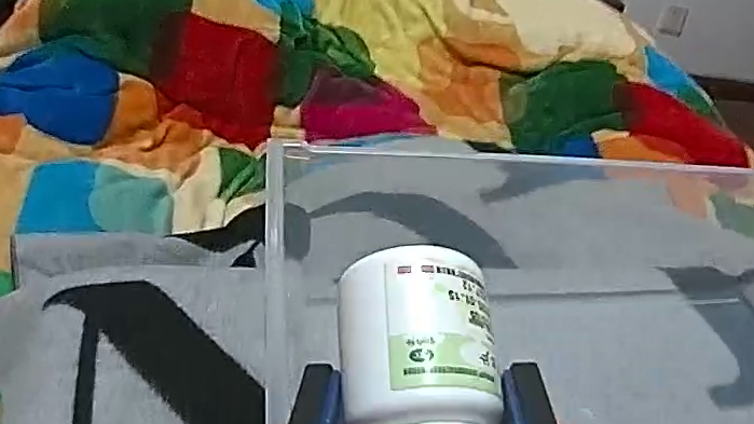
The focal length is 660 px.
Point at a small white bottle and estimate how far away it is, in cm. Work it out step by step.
Pixel: (422, 395)
Edges: (344, 394), (497, 382)
Apparent size = √((497 − 344)² + (394 − 382)²) = 153 px
Physical size ≈ 2.6 cm
Distance = focal length × physical size ÷ apparent size = 660 × 2.6 ÷ 153 = 11.2 cm
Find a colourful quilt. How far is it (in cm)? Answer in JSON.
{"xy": [128, 97], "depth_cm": 56.4}
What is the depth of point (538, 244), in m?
0.293
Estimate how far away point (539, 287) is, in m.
0.309
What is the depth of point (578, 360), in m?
0.277
